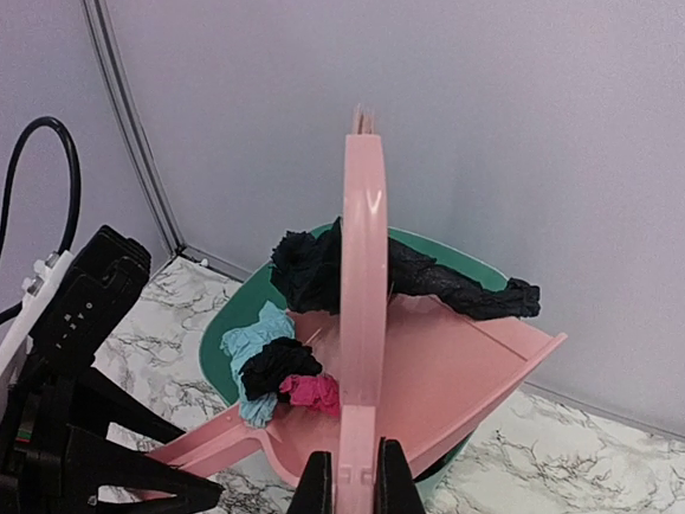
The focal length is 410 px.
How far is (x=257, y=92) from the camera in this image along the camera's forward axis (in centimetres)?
46.5

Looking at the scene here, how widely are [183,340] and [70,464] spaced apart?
52.4cm

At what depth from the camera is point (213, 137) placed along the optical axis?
0.558m

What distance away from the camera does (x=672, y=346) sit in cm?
35.7

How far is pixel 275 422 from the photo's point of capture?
18.4 cm

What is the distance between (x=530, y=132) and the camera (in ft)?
1.077

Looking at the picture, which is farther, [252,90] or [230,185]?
[230,185]

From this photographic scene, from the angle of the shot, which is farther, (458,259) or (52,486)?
(458,259)

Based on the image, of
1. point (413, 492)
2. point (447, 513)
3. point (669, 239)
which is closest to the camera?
point (413, 492)

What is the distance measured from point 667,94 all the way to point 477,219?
0.234 metres

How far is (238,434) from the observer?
0.589ft

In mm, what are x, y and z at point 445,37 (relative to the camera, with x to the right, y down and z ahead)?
(91, -192, 315)

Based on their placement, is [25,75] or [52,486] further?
[25,75]

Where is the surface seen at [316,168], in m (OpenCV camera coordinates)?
(-0.032, -0.108, 0.494)

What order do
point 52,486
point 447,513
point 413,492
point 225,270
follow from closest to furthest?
point 413,492
point 52,486
point 447,513
point 225,270

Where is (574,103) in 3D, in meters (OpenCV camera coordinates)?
(0.196, -0.129, 0.290)

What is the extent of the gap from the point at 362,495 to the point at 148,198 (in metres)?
0.776

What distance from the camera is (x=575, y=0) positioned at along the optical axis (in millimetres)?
237

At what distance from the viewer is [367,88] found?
0.390 metres

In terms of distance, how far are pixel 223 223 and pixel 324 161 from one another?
11.00 inches

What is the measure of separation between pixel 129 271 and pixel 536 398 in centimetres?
53.4

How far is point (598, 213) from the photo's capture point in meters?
0.335

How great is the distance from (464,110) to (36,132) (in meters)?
0.605
